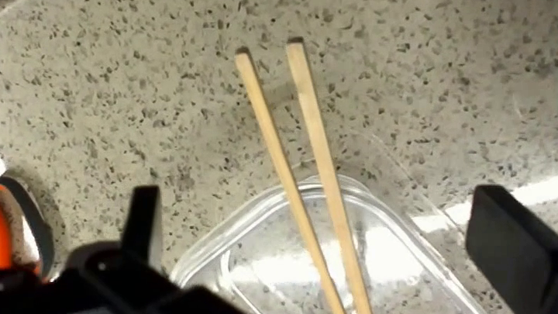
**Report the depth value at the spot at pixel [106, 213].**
32.7 centimetres.

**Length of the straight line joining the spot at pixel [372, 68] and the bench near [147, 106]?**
12.0 centimetres.

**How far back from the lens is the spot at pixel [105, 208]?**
32.7 centimetres.

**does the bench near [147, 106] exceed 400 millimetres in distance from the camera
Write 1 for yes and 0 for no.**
0

